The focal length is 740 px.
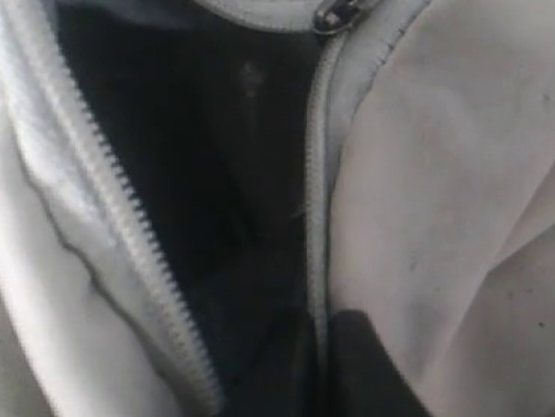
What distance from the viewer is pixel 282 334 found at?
0.106m

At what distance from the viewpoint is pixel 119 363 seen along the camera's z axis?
9.9 cm

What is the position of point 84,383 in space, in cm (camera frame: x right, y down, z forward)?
(-2.4, 2.2, 9.7)

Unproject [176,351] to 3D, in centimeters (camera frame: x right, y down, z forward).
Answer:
(-1.3, 1.9, 10.1)

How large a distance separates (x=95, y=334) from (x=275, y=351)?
0.024 metres

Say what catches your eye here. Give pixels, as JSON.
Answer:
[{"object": "zipper teeth", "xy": [107, 188]}]

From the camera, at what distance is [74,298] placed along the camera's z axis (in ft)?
0.328

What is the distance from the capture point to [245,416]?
8.6 centimetres

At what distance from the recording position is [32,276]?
0.099m

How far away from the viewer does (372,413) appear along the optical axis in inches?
3.39

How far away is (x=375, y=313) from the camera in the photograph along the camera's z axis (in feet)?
0.417

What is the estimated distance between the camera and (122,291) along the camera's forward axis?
0.100 meters

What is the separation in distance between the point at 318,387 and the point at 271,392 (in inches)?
0.52
